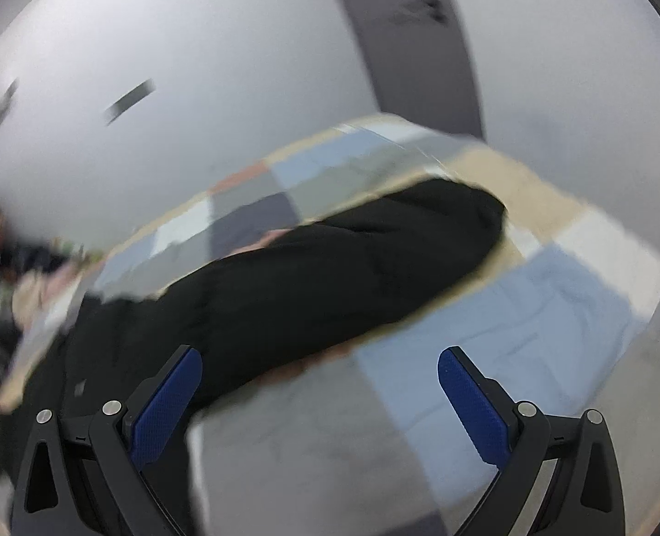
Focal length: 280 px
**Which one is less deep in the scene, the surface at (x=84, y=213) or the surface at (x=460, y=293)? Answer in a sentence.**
That would be the surface at (x=460, y=293).

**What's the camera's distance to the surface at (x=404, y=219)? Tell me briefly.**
11.5 inches or so.

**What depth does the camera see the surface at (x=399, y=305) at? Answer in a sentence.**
It's 9.8 inches away.

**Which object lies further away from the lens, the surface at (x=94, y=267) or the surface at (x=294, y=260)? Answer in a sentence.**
The surface at (x=94, y=267) is the farther one.

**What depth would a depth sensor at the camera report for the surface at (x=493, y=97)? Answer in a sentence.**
That's 29.7 inches.

